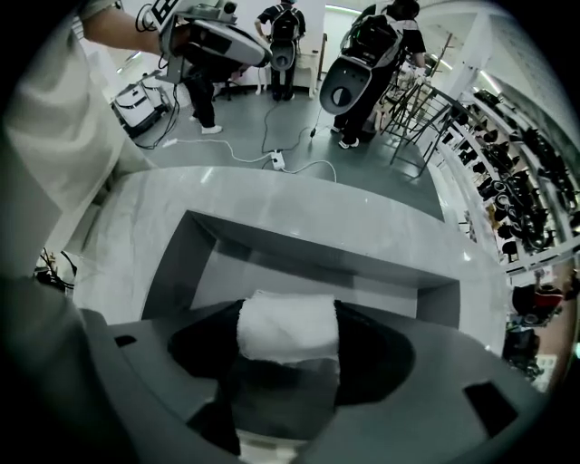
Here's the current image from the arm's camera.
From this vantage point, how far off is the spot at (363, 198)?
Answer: 0.151 m.
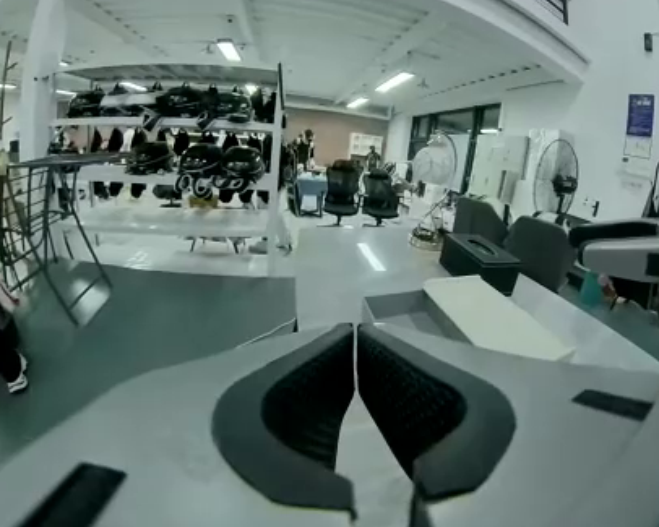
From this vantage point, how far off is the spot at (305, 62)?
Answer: 3.132 m.
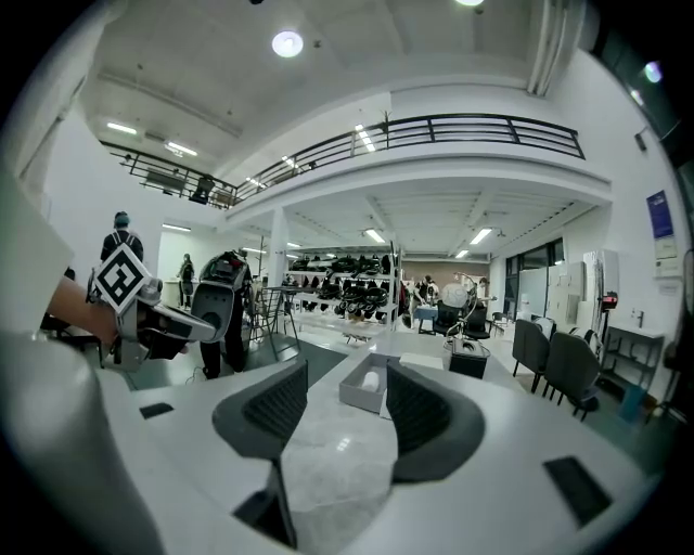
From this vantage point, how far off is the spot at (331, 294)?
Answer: 2.448 m.
